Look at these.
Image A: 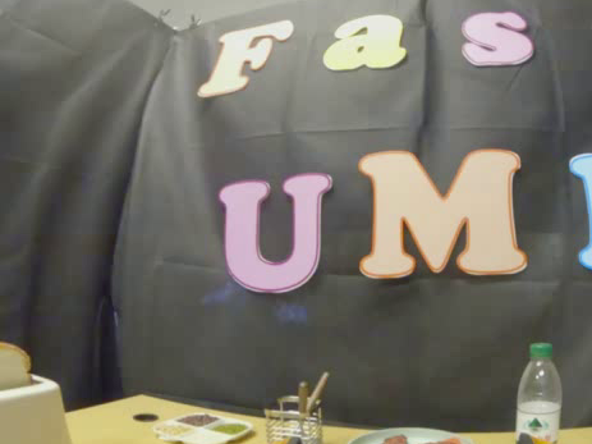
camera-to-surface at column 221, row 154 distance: 47.2 in
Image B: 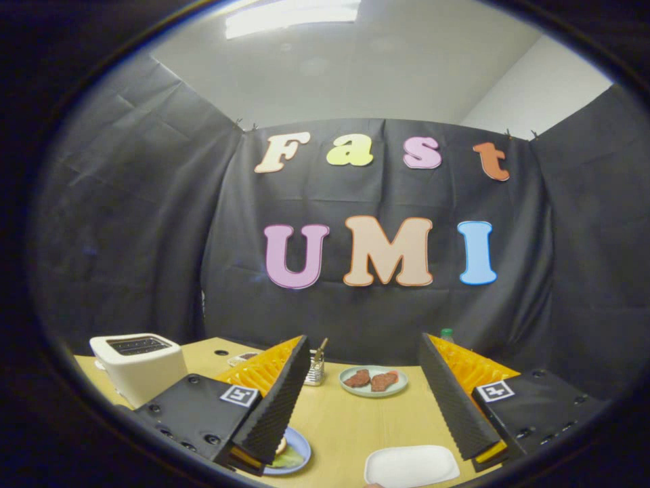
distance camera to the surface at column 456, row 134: 38.1 in
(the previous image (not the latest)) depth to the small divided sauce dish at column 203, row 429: 28.2 in
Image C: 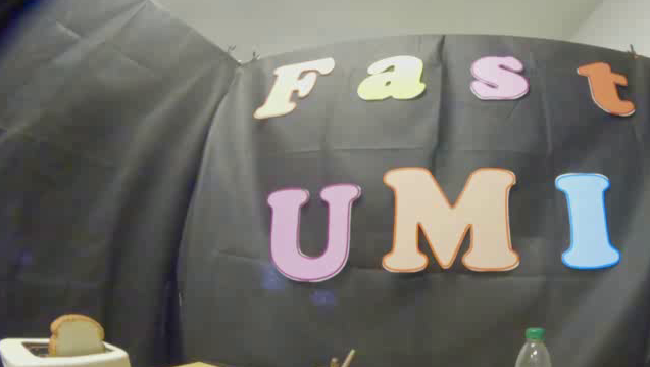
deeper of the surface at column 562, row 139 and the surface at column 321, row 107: the surface at column 321, row 107
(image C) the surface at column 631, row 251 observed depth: 22.6 in
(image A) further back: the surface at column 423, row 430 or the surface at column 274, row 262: the surface at column 274, row 262
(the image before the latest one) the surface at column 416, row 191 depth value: 36.5 in
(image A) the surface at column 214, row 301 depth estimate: 41.8 in
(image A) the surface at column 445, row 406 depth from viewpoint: 30.2 in
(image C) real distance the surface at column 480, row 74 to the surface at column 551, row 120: 12.6 in
